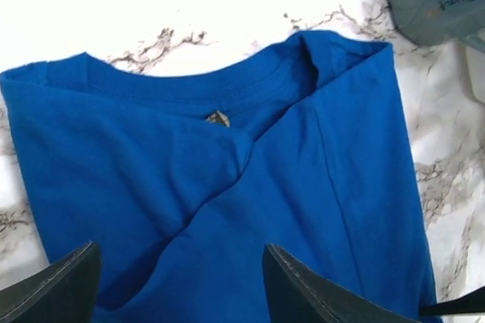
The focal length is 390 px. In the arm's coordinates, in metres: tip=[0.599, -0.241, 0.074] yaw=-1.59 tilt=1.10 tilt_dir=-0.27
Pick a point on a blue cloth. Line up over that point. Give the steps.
Blue cloth: at (182, 196)
Going straight down, the gripper lands at: (148, 256)
Gap right in the image ≈ 0.015 m
Gap up in the image ≈ 0.029 m
Image right, in the arm's axes = (cos(yaw), sin(yaw)) = (cos(-1.59), sin(-1.59)) = (-0.019, -1.000)
Image up, in the arm's axes = (-sin(yaw), cos(yaw)) = (1.000, -0.019)
Move = gap right * image right + gap up * image up = 0.015 * (-0.019, -1.000) + 0.029 * (1.000, -0.019) = (0.029, -0.016) m
New position = tip + move = (0.599, -0.241) + (0.029, -0.016) = (0.628, -0.257) m
Distance to move = sqrt(0.029^2 + (-0.016)^2) = 0.033 m
Lined up before the move (within 0.02 m)? 0.033 >= 0.02, so no
